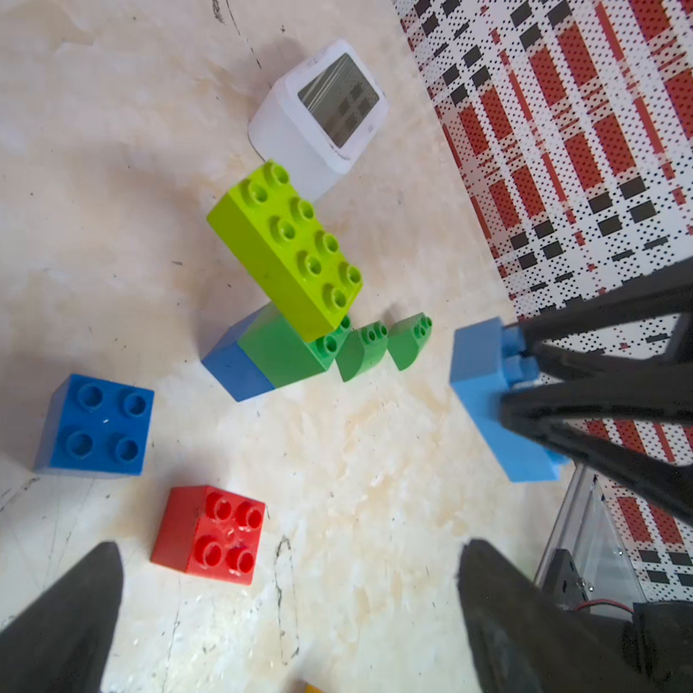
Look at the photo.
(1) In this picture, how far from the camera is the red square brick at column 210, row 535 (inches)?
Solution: 6.3 in
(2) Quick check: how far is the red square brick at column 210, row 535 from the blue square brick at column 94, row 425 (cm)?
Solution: 6.2 cm
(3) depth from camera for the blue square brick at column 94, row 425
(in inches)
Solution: 5.6 in
